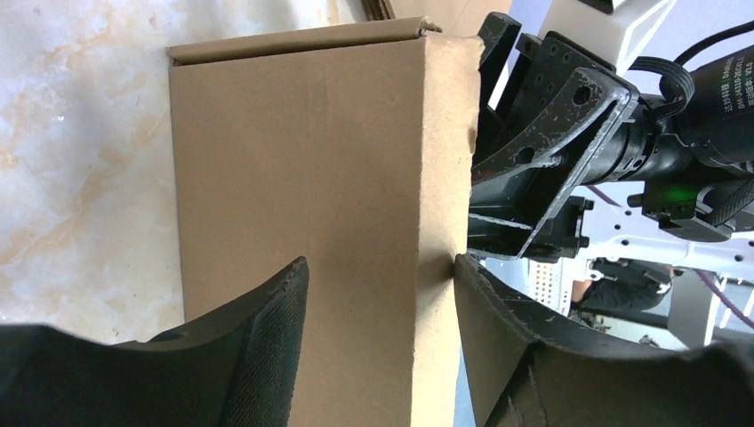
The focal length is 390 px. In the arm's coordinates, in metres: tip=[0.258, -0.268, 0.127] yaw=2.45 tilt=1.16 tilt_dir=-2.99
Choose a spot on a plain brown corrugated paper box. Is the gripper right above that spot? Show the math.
Plain brown corrugated paper box: pixel (325, 113)
Going straight down, the gripper lands at: (208, 235)
Error right in the picture ≈ -0.015 m, after correcting for the viewing angle (in raw pixels, the point is right of the landing spot)
Error up in the picture ≈ 0.056 m
Picture right, in the arm's axes = (cos(yaw), sin(yaw)) = (cos(2.45), sin(2.45)) = (-0.770, 0.638)
Picture up, in the arm's axes = (-sin(yaw), cos(yaw)) = (-0.638, -0.770)
Move = error right * picture right + error up * picture up = -0.015 * (-0.770, 0.638) + 0.056 * (-0.638, -0.770) = (-0.024, -0.053) m
New position = tip + move = (0.258, -0.268) + (-0.024, -0.053) = (0.234, -0.321) m
Length of the move = sqrt((-0.024)^2 + (-0.053)^2) = 0.058 m
Lined up (within 0.02 m)? 0.058 >= 0.02, so no
